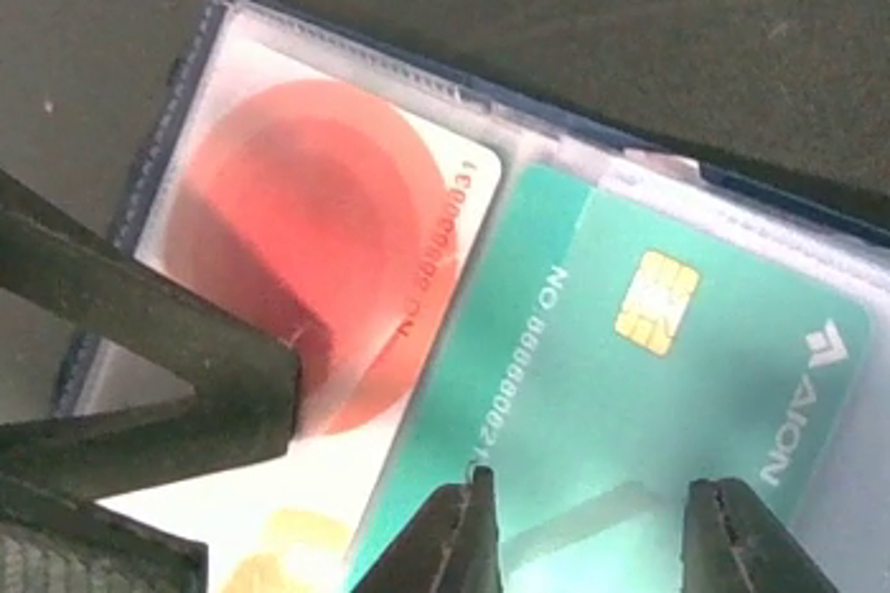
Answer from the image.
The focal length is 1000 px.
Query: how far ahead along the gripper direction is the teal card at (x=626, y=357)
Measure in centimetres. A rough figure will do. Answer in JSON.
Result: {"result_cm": 3}
